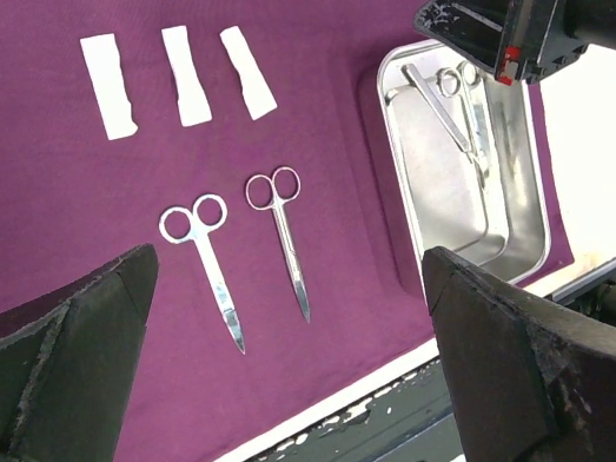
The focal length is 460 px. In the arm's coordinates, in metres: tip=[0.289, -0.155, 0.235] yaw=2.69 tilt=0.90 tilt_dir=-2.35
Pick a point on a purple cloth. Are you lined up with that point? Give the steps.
Purple cloth: at (24, 198)
Going straight down, the gripper lands at: (187, 214)
Gap right in the picture ≈ -0.111 m
Gap up in the picture ≈ 0.014 m
Picture right, in the arm's axes = (cos(yaw), sin(yaw)) = (cos(2.69), sin(2.69)) = (-0.900, 0.436)
Picture up, in the arm's axes = (-sin(yaw), cos(yaw)) = (-0.436, -0.900)
Move = gap right × picture right + gap up × picture up = -0.111 × (-0.900, 0.436) + 0.014 × (-0.436, -0.900) = (0.094, -0.061) m
New position = tip + move = (0.289, -0.155) + (0.094, -0.061) = (0.383, -0.216) m
Length of the move = √(0.094² + (-0.061)²) = 0.112 m
Lined up (within 0.02 m)? 0.112 ≥ 0.02, so no
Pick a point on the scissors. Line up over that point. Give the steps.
Scissors: at (199, 231)
Going straight down, the gripper lands at: (187, 214)
Gap right in the picture ≈ 0.010 m
Gap up in the picture ≈ -0.013 m
Picture right, in the arm's axes = (cos(yaw), sin(yaw)) = (cos(2.69), sin(2.69)) = (-0.900, 0.436)
Picture up, in the arm's axes = (-sin(yaw), cos(yaw)) = (-0.436, -0.900)
Move = gap right × picture right + gap up × picture up = 0.010 × (-0.900, 0.436) + (-0.013) × (-0.436, -0.900) = (-0.003, 0.016) m
New position = tip + move = (0.289, -0.155) + (-0.003, 0.016) = (0.286, -0.139) m
Length of the move = √((-0.003)² + 0.016²) = 0.016 m
Lined up already (within 0.02 m)? 0.016 < 0.02, so yes
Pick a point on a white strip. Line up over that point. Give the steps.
White strip: at (99, 48)
Going straight down, the gripper lands at: (187, 214)
Gap right in the picture ≈ -0.062 m
Gap up in the picture ≈ 0.118 m
Picture right, in the arm's axes = (cos(yaw), sin(yaw)) = (cos(2.69), sin(2.69)) = (-0.900, 0.436)
Picture up, in the arm's axes = (-sin(yaw), cos(yaw)) = (-0.436, -0.900)
Move = gap right × picture right + gap up × picture up = -0.062 × (-0.900, 0.436) + 0.118 × (-0.436, -0.900) = (0.004, -0.133) m
New position = tip + move = (0.289, -0.155) + (0.004, -0.133) = (0.293, -0.288) m
Length of the move = √(0.004² + (-0.133)²) = 0.133 m
Lined up already (within 0.02 m)? 0.133 ≥ 0.02, so no
